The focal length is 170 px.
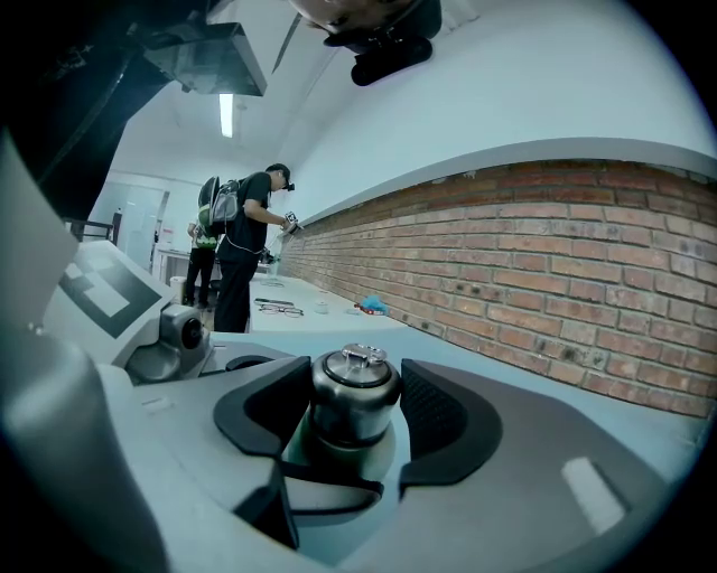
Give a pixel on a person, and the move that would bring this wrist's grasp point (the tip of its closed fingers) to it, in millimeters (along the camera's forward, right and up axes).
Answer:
(241, 256), offset (873, -767, 218)

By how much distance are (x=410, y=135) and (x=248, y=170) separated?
369.7 cm

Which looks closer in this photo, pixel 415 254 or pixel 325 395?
pixel 325 395

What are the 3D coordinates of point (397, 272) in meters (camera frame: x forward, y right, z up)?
(0.791, 0.183, 0.044)

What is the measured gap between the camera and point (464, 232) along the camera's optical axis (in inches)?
21.32

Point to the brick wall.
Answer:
(538, 256)

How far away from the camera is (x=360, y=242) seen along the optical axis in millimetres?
1045

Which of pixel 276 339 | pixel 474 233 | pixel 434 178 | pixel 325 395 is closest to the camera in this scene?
pixel 325 395

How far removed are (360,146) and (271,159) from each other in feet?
10.816

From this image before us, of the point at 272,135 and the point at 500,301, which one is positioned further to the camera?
the point at 272,135

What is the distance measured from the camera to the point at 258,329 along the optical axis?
0.454 metres

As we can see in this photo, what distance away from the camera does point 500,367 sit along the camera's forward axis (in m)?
0.370

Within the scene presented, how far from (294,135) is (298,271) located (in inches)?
92.95

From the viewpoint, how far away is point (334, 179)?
1.154 m

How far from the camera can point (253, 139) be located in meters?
2.235

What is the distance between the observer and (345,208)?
1166mm

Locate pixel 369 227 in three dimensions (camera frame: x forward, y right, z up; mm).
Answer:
(988, 63, 326)

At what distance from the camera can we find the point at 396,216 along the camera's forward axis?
2.681 feet

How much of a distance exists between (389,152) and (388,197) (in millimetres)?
235
